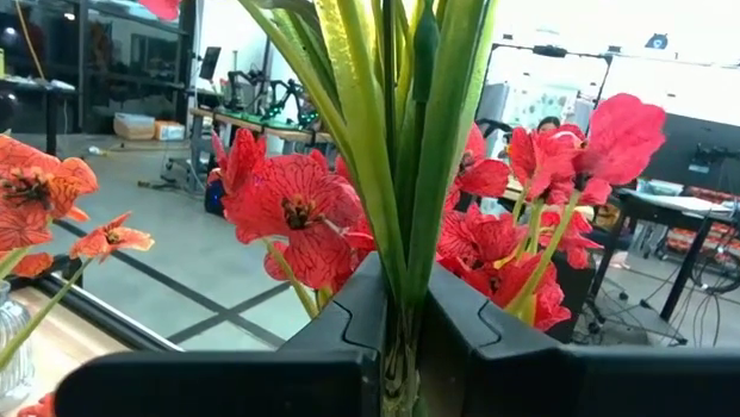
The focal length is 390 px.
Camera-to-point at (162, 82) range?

4.9 meters

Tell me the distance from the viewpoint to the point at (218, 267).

2.4 meters

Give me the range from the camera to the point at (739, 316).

3.2 meters

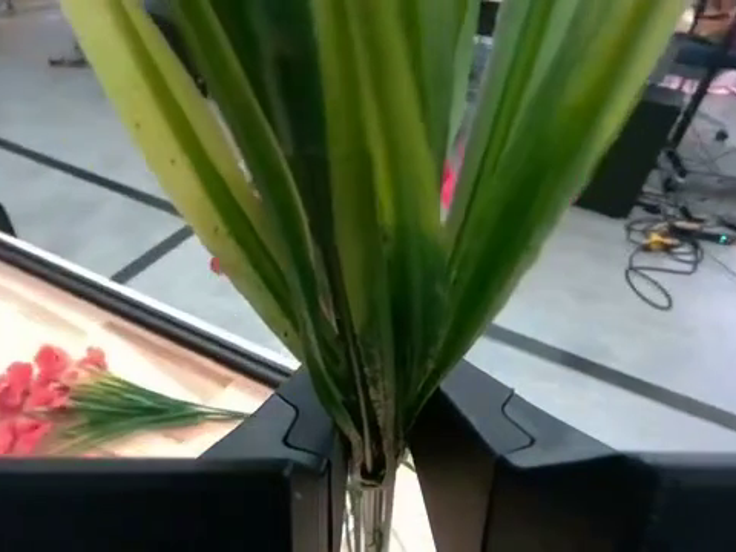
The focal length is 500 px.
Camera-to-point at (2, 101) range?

2.8 meters

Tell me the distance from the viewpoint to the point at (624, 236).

2.3 meters

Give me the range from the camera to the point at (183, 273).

1.8 meters

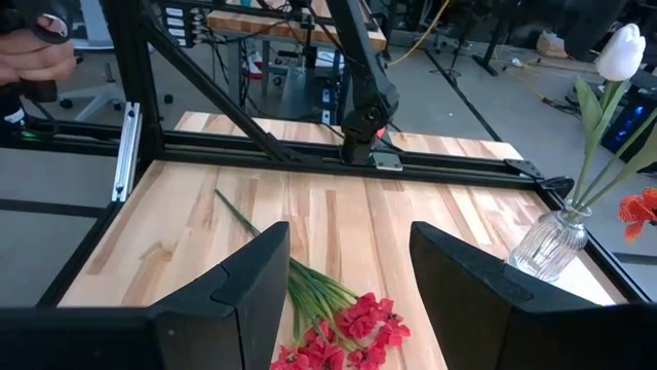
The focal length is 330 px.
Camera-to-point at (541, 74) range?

4.2 meters

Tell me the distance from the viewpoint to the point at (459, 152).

0.7 meters

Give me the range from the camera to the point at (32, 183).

1.5 meters

